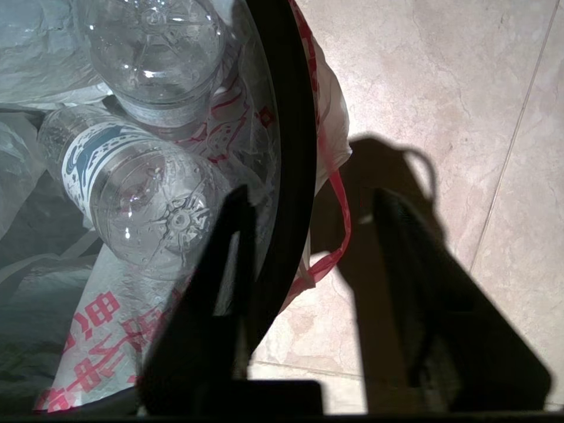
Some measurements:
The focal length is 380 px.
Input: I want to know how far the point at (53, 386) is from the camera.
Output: 15.9 cm
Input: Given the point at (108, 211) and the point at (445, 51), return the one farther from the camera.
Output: the point at (445, 51)
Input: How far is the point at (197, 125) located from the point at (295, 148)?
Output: 8.2 cm
